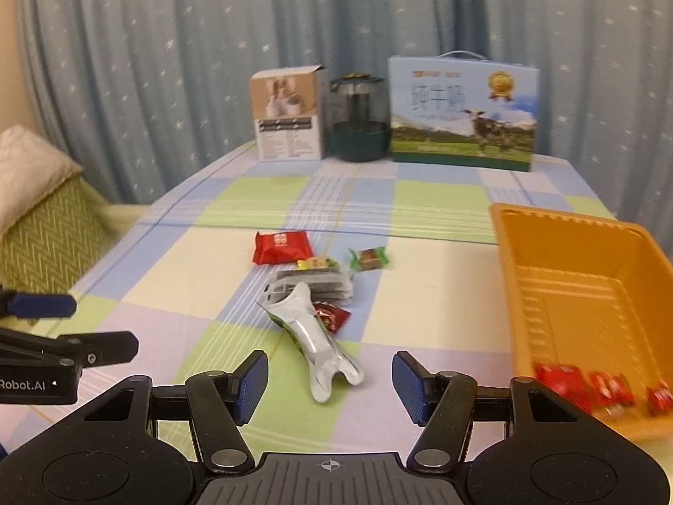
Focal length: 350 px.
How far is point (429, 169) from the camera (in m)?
0.60
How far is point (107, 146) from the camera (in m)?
1.07
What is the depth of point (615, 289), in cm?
30.6
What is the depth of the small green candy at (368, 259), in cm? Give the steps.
Actual span ~ 4.2 cm
Opposite edges: (350, 261), (388, 257)
Apparent span = sqrt((388 - 350)**2 + (261 - 257)**2) = 38 px
Depth = focal length * actual span / apparent span = 350 * 4.2 / 38 = 38.7 cm
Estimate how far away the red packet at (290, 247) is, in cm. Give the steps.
Actual span ~ 6.6 cm
Opposite edges: (254, 248), (311, 247)
Apparent span = sqrt((311 - 254)**2 + (248 - 247)**2) = 57 px
Depth = focal length * actual span / apparent span = 350 * 6.6 / 57 = 40.5 cm
